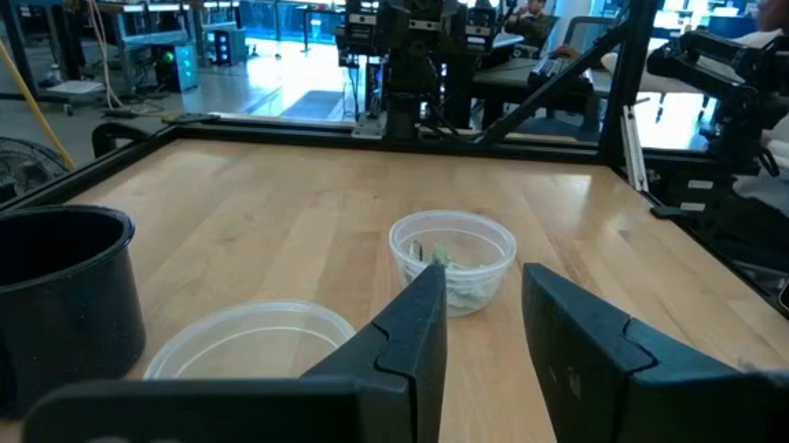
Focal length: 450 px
The along-axis distance from the fingertips to the black mug works out to eleven centimetres.
The sideways and vertical offset from the gripper's axis to the black mug is twenty-two centimetres to the left and ten centimetres down.
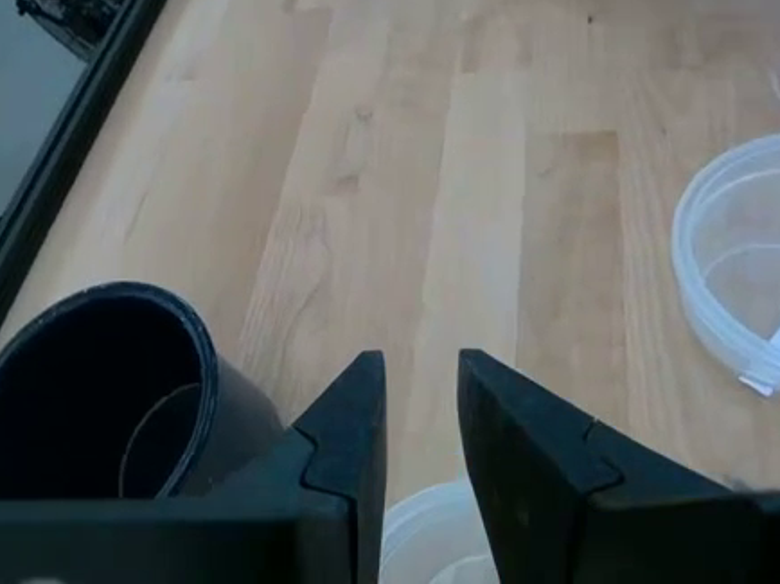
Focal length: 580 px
The along-axis distance from the fingertips to the black mug works out to thirteen centimetres.
The sideways and vertical offset from the gripper's axis to the black mug is thirteen centimetres to the left and ten centimetres down.
